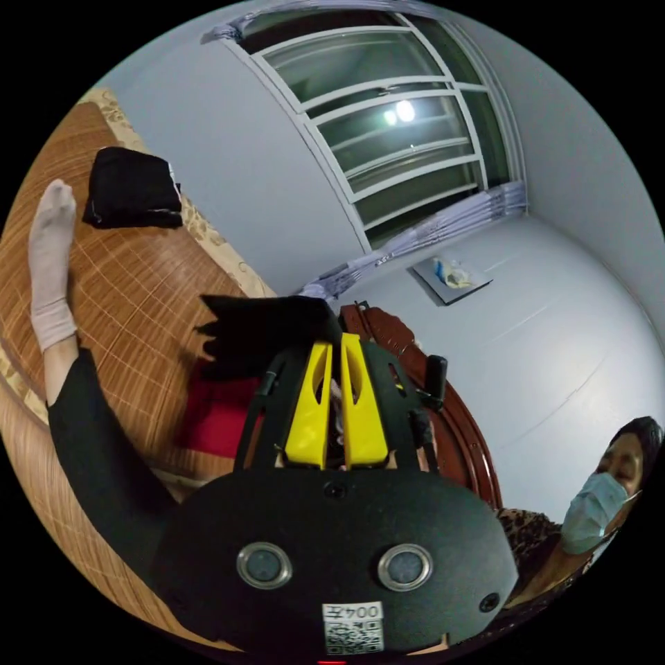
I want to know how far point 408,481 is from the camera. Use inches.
1.8 in
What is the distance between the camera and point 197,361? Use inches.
15.6 in
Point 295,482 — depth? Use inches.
1.8 in
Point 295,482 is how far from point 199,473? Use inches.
15.4 in
